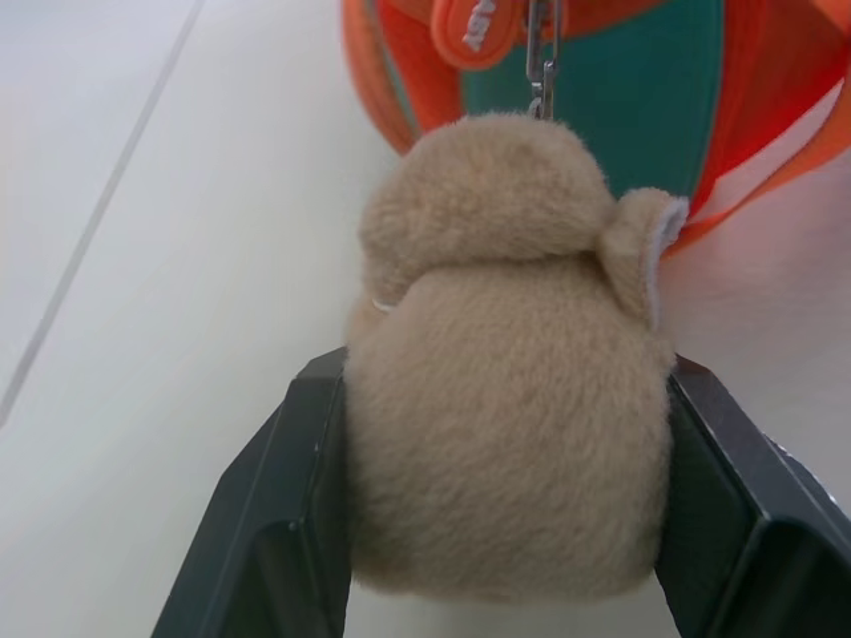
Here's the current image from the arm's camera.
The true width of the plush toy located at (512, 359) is 4.8 cm.
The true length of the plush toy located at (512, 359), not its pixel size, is 6.9 cm.
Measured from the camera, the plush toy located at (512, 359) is 6.8 cm away.
